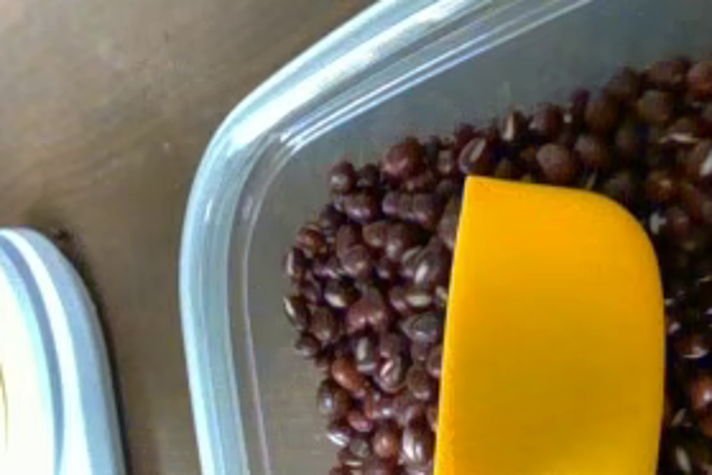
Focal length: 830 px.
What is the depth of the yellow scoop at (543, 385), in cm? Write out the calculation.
True size ≈ 3.2 cm
Edges: (441, 376), (663, 396)
Size in pixels = √((663 − 441)² + (396 − 376)²) = 223 px
Distance from the camera = focal length × true size / size in pixels = 830 × 3.2 / 223 = 11.9 cm
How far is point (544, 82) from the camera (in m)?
0.139
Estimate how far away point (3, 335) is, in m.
0.349
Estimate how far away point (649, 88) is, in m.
0.134
